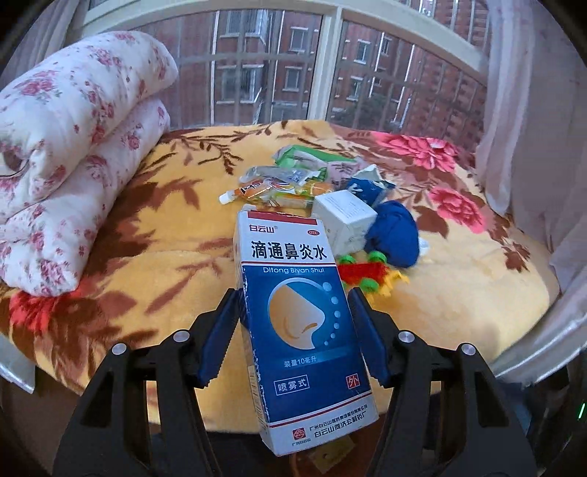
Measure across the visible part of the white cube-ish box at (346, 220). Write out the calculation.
Actual size ≈ 8.8 cm
Opposite edges: (330, 192), (363, 248)
Apparent size = √((363 - 330)² + (248 - 192)²) = 65 px
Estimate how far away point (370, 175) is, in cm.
29.5
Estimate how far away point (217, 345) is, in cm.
7.7
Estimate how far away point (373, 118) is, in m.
0.72
